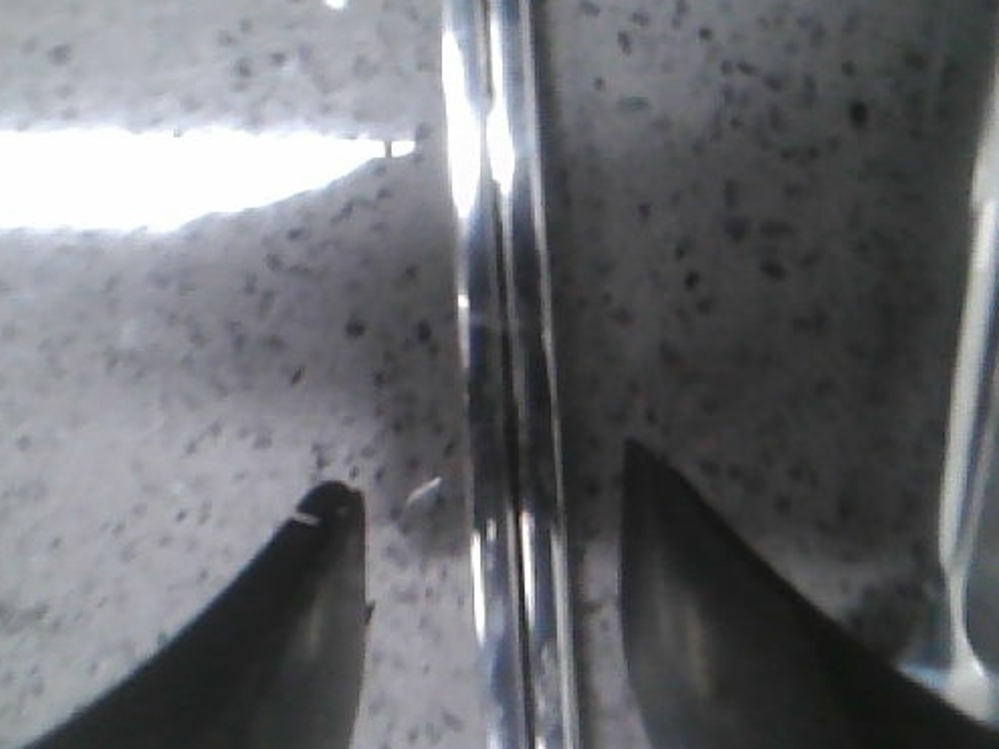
Q1. What distance lies between the spoon at [941, 661] and the tips of the gripper? Answer in inches.
A1. 2.7 inches

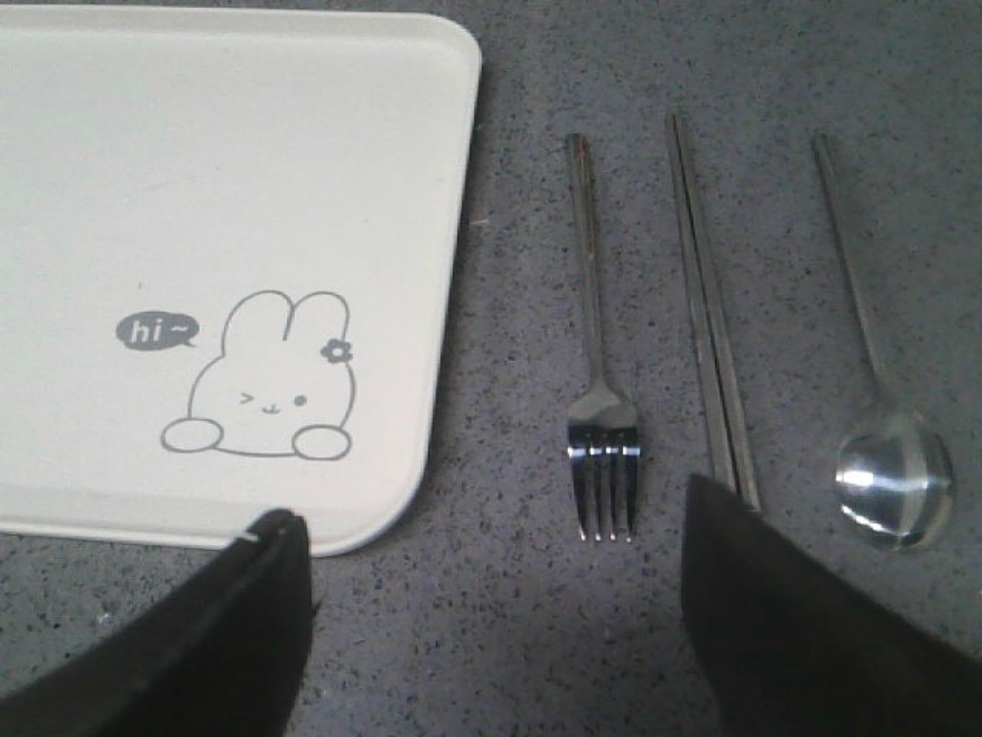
Q2. What distance lies between the fork and the tips of the gripper? Answer in inches.
A2. 6.0 inches

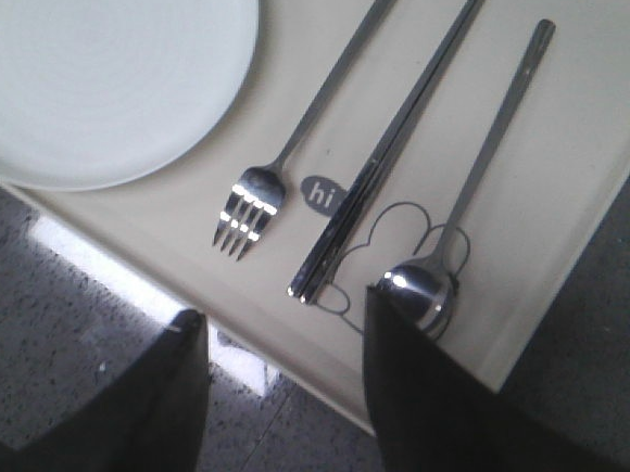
Q3. What distance lies between the fork and the tips of the gripper? Answer in inches.
A3. 5.9 inches

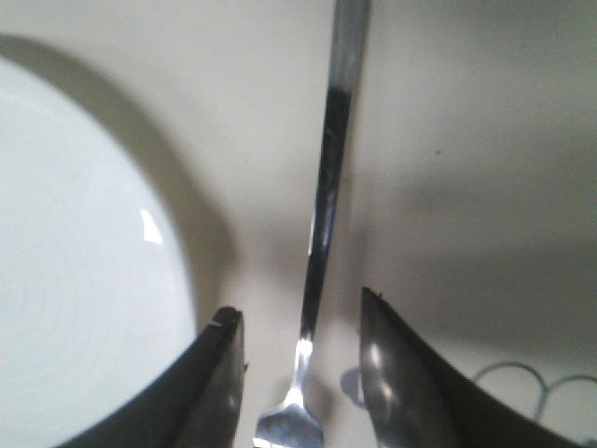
Q4. What distance lies between the white plate at [98, 313] and the tips of the gripper? Answer in inches.
A4. 3.9 inches

